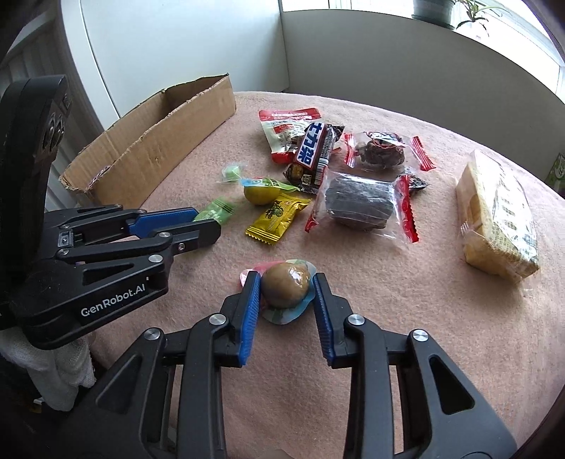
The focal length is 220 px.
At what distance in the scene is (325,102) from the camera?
0.933ft

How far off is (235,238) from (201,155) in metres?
0.135

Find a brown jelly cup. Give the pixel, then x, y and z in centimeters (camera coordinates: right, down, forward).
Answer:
(286, 288), at (0.1, 3.4, 10.9)

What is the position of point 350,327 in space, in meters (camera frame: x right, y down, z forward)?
(0.025, 0.039, 0.072)

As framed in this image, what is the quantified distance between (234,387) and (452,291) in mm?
147

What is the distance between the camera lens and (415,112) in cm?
54.0

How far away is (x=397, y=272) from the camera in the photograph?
0.123 metres

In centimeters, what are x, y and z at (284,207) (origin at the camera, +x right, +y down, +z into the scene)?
(0.0, -1.1, 15.3)

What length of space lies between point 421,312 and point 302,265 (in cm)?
8.1

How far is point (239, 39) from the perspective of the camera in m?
0.419

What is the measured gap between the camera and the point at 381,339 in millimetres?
64

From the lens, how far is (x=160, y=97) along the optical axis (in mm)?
301

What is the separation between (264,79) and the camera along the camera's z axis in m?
0.581

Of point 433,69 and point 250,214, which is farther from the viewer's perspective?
point 433,69

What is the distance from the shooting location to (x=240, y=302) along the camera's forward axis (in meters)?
0.088

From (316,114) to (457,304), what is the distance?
0.812ft

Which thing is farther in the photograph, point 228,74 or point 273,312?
point 228,74

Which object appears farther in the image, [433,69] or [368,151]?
[433,69]
